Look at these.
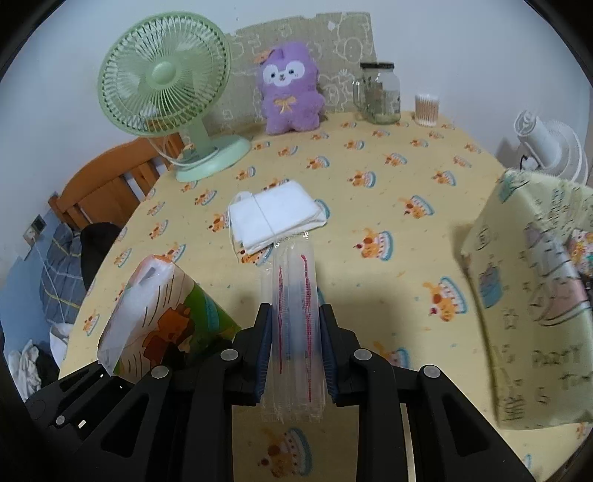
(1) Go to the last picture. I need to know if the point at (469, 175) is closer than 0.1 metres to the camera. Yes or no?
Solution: no
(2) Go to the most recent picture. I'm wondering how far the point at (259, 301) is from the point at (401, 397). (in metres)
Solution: Around 0.147 metres.
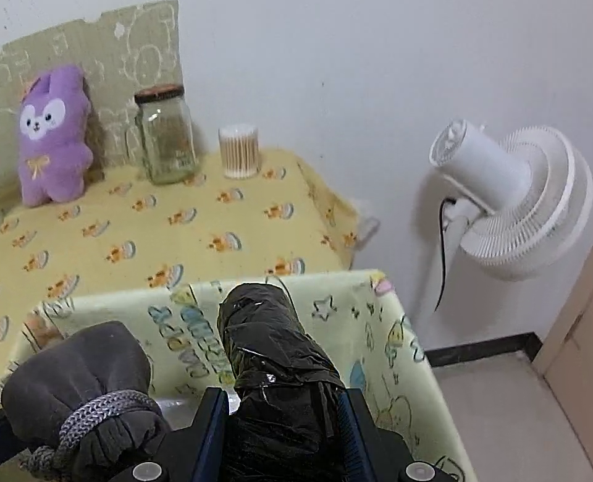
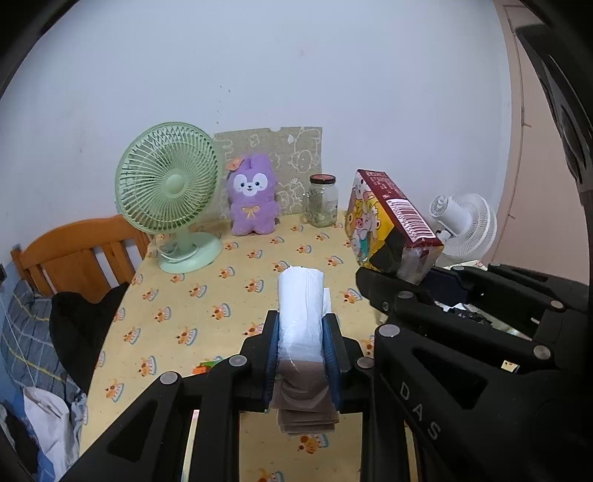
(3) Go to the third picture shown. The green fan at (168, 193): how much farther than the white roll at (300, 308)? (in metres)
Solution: The green fan at (168, 193) is farther by 0.230 metres.
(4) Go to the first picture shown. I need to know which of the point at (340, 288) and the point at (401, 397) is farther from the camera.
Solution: It would be the point at (340, 288).
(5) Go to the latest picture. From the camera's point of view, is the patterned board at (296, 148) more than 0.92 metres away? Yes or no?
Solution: no
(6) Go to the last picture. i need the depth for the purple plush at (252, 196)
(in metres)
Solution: I'd say 0.574 metres.
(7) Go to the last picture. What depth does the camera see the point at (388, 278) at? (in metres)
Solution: It's about 0.108 metres away.
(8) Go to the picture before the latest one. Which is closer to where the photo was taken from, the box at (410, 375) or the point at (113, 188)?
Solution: The box at (410, 375) is nearer.
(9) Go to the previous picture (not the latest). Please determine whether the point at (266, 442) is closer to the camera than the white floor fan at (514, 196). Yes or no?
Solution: yes
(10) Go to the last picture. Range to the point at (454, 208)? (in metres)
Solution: 0.645 metres, roughly.
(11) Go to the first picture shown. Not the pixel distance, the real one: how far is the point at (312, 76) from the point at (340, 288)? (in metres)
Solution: Best guess: 0.438 metres.
